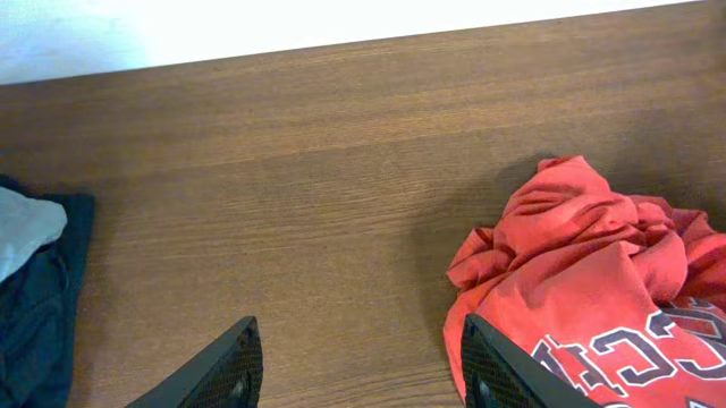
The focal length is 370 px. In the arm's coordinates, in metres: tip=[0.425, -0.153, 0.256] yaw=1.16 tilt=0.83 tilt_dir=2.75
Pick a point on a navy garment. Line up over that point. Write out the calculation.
Navy garment: at (41, 289)
Where the gripper would land: (370, 344)
Error right in the picture ≈ -0.291 m
Error up in the picture ≈ 0.043 m
Picture right, in the arm's axes = (cos(yaw), sin(yaw)) = (cos(1.16), sin(1.16)) = (0.399, 0.917)
Picture up, in the arm's axes = (-sin(yaw), cos(yaw)) = (-0.917, 0.399)
Move = error right * picture right + error up * picture up = -0.291 * (0.399, 0.917) + 0.043 * (-0.917, 0.399) = (-0.156, -0.250) m
Goal = tip + move = (0.425, -0.153) + (-0.156, -0.250) = (0.269, -0.403) m
Distance to move = sqrt((-0.156)^2 + (-0.250)^2) = 0.295 m
Already lined up (within 0.02 m)? 0.295 >= 0.02, so no
